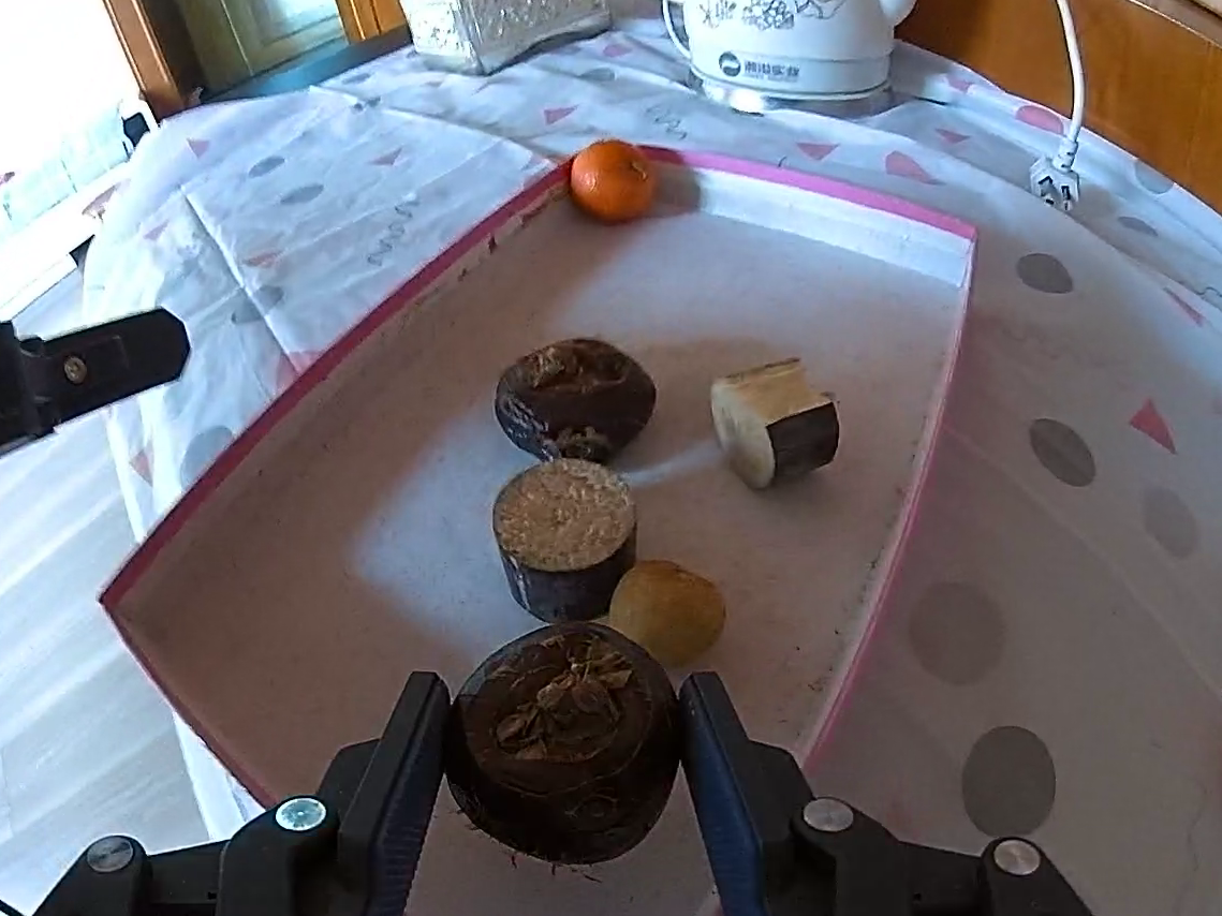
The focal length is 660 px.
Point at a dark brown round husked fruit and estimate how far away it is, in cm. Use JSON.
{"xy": [561, 739], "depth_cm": 10.3}
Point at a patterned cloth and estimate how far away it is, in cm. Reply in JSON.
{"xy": [1109, 356], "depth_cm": 20.1}
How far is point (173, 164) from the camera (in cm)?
46.9
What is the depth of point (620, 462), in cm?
20.0
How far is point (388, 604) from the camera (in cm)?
18.2
